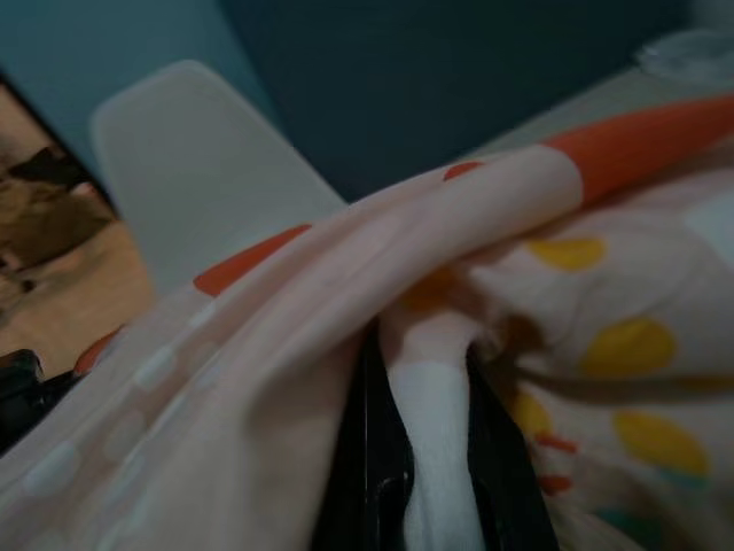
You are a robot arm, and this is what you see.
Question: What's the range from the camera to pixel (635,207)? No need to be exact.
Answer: It's about 3 in away.

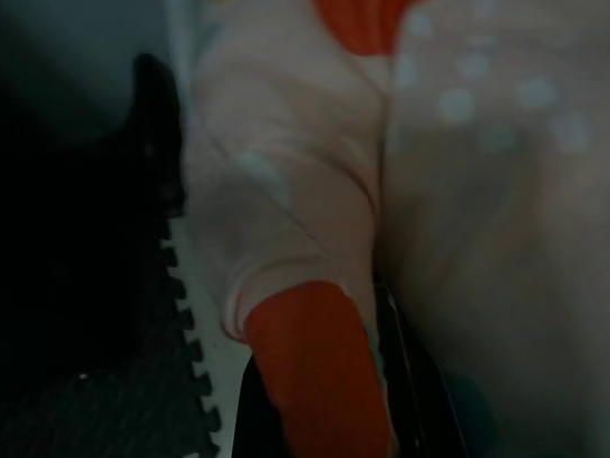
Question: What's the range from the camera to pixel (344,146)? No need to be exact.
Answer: It's about 4 in away.

